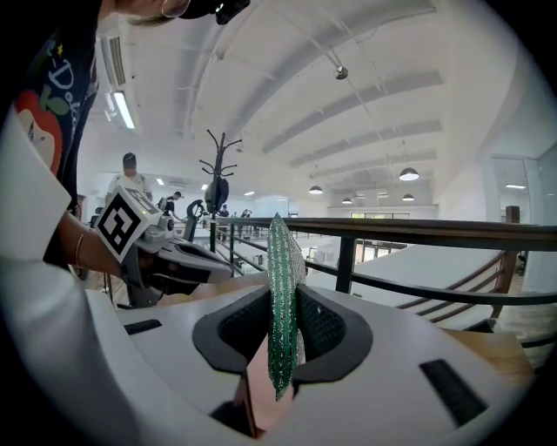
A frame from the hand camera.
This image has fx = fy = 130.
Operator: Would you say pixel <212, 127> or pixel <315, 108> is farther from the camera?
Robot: pixel <212, 127>
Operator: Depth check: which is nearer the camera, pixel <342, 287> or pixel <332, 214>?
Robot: pixel <342, 287>
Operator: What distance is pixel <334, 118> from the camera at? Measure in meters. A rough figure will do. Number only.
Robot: 2.7
